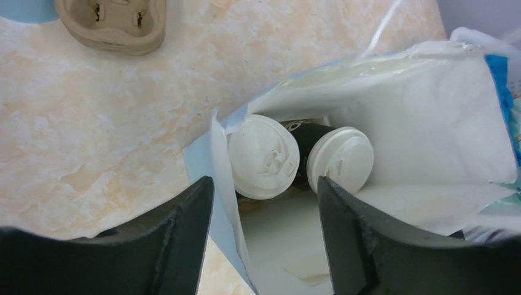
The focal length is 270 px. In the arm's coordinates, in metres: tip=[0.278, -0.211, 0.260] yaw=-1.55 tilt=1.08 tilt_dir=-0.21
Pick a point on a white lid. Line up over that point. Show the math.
White lid: at (263, 147)
Going straight down, the gripper lands at: (198, 187)
Offset right in the picture ≈ 0.044 m
Offset up in the picture ≈ 0.038 m
Picture right, in the arm's axes = (cos(yaw), sin(yaw)) = (cos(-1.55), sin(-1.55)) = (0.021, -1.000)
Picture up, in the arm's axes = (-sin(yaw), cos(yaw)) = (1.000, 0.021)
Move = offset right × picture right + offset up × picture up = 0.044 × (0.021, -1.000) + 0.038 × (1.000, 0.021) = (0.039, -0.043) m
Goal = tip + move = (0.278, -0.211) + (0.039, -0.043) = (0.317, -0.254) m
Length of the move = √(0.039² + (-0.043)²) = 0.058 m
Already lined up (within 0.02 m)? 0.058 ≥ 0.02, so no
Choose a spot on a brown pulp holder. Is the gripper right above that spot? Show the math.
Brown pulp holder: at (111, 35)
Going straight down, the gripper lands at: (198, 187)
Offset right in the picture ≈ -0.112 m
Offset up in the picture ≈ 0.160 m
Picture right, in the arm's axes = (cos(yaw), sin(yaw)) = (cos(-1.55), sin(-1.55)) = (0.021, -1.000)
Picture up, in the arm's axes = (-sin(yaw), cos(yaw)) = (1.000, 0.021)
Move = offset right × picture right + offset up × picture up = -0.112 × (0.021, -1.000) + 0.160 × (1.000, 0.021) = (0.158, 0.115) m
Goal = tip + move = (0.278, -0.211) + (0.158, 0.115) = (0.436, -0.096) m
Length of the move = √(0.158² + 0.115²) = 0.195 m
Lined up (within 0.02 m)? 0.195 ≥ 0.02, so no
